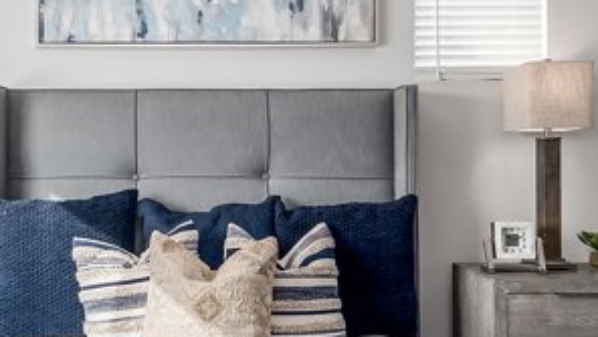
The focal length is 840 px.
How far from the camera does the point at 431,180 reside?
3582 mm

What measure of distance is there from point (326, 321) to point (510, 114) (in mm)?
1267

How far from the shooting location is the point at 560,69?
3279 mm

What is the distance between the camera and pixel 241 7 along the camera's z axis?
3.52 meters

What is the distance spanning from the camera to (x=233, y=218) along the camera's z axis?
296 cm

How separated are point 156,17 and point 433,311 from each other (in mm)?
1685

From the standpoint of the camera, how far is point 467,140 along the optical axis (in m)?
3.61

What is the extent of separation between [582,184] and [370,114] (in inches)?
39.2

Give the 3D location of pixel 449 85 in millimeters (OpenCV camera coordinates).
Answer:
(625, -343, 3622)

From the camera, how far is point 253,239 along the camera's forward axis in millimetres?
2872

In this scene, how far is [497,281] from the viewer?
306cm

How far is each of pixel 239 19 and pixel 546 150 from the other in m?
1.34

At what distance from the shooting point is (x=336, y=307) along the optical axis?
2718mm

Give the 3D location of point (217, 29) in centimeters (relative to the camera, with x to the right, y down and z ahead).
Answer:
(-34, -58, 350)

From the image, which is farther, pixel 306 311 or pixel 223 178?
pixel 223 178

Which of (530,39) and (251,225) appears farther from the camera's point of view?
(530,39)

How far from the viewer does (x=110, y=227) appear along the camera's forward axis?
294 cm

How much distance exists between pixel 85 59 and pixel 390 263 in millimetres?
1523

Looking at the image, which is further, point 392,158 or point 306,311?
point 392,158

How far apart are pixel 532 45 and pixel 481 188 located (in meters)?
0.65

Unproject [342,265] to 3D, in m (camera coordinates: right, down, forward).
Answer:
(0.15, 0.34, 2.97)
